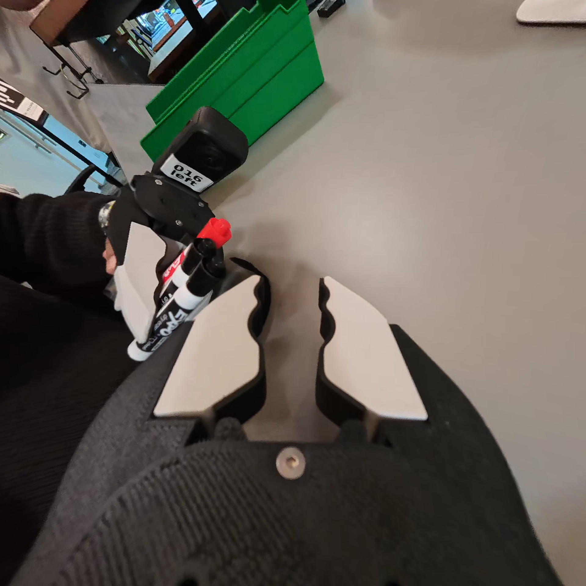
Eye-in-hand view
- Depth reading at the spot at pixel (534, 61)? Tell me briefly.
- Estimated at 203 millimetres.
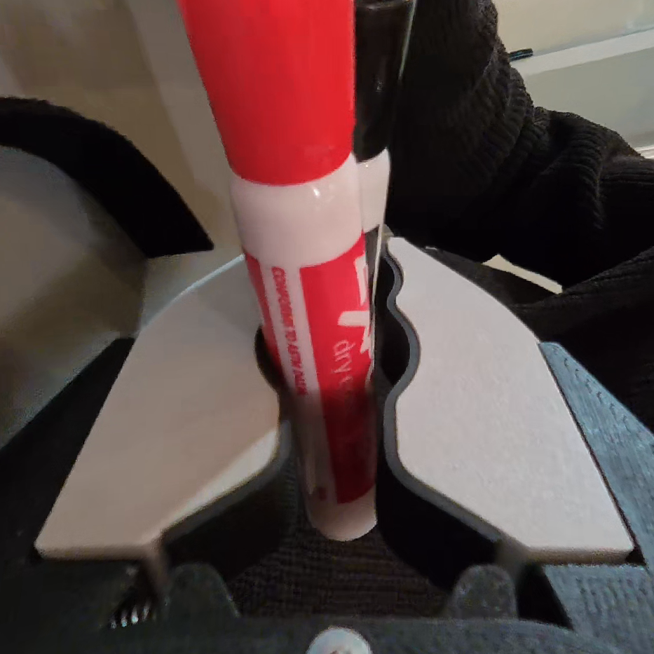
- Depth reading at the spot at pixel (483, 127)? Tell me briefly.
- Estimated at 343 millimetres.
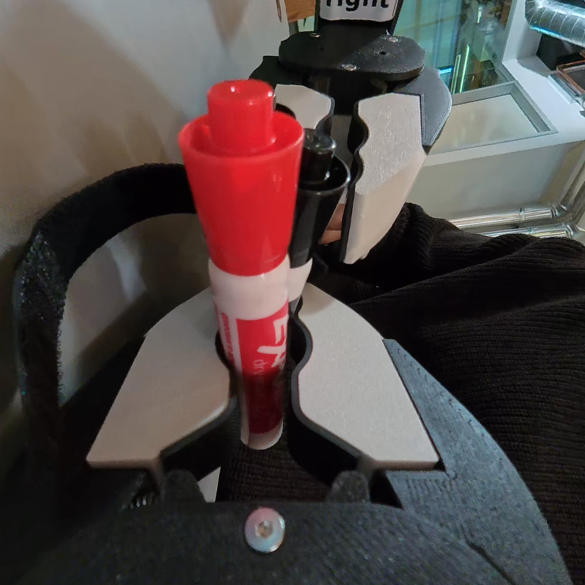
- Depth reading at the spot at pixel (464, 102)? Tell me briefly.
- Estimated at 3622 millimetres.
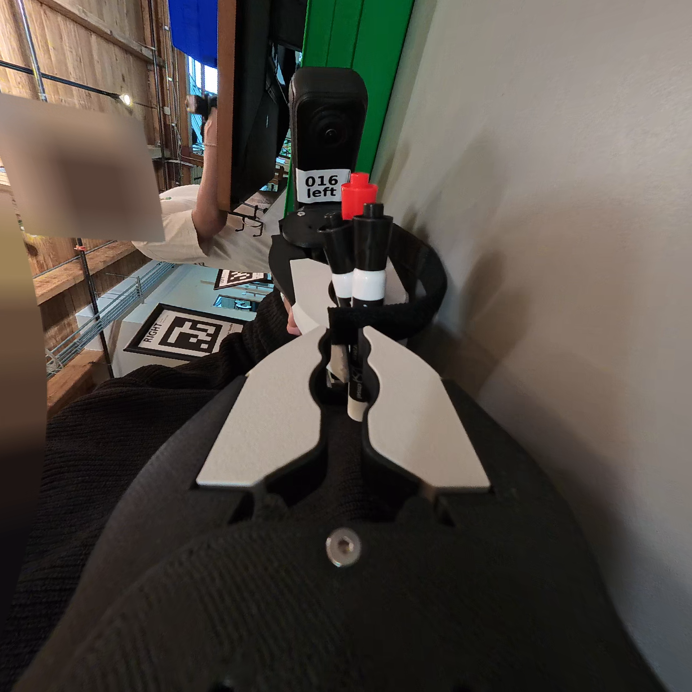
- Depth reading at the spot at pixel (673, 622)? Tell me briefly.
- Estimated at 61 millimetres.
